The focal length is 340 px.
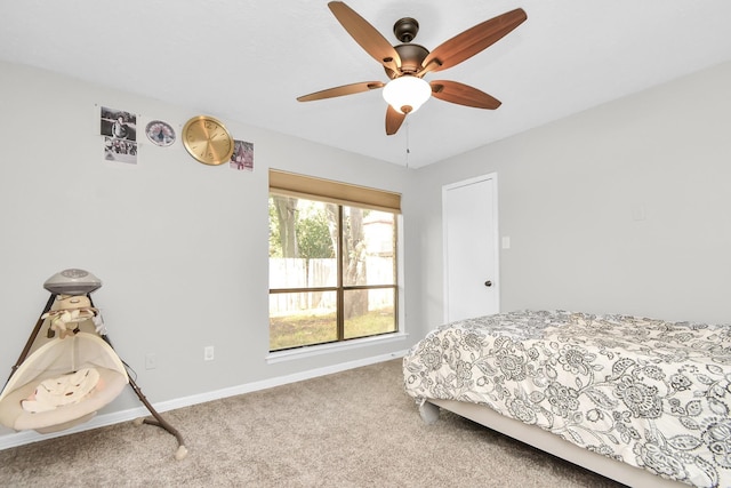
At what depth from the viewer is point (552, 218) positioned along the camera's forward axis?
10.00ft

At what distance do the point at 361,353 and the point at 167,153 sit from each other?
2.71 meters

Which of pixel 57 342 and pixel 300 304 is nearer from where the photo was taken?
pixel 57 342

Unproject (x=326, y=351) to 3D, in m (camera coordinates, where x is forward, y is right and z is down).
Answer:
(3.52, -0.41, 1.11)

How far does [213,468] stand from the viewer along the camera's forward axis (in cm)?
187

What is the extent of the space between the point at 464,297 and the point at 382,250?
46.3 inches

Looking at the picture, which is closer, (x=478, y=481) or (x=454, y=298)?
(x=478, y=481)

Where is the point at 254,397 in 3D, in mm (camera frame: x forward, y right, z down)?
(2879, -942, 1294)

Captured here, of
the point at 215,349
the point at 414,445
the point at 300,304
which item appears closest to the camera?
the point at 414,445

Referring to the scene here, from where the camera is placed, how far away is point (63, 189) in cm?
230

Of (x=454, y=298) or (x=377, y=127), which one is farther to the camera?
(x=454, y=298)

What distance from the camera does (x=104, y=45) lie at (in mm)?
2002

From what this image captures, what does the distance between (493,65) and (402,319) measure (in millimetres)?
2933

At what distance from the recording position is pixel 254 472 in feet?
5.98

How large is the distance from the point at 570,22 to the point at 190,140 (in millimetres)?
2717

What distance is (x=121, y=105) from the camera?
250cm

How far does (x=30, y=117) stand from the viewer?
2213 mm

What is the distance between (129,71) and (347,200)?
216cm

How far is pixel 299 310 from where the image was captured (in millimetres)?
3609

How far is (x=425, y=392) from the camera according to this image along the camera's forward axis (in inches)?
90.2

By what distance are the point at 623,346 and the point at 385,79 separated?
2119mm

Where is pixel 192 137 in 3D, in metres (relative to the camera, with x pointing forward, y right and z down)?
(2.78, -1.41, -0.87)

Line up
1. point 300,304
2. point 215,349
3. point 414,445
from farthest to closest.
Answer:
point 300,304, point 215,349, point 414,445
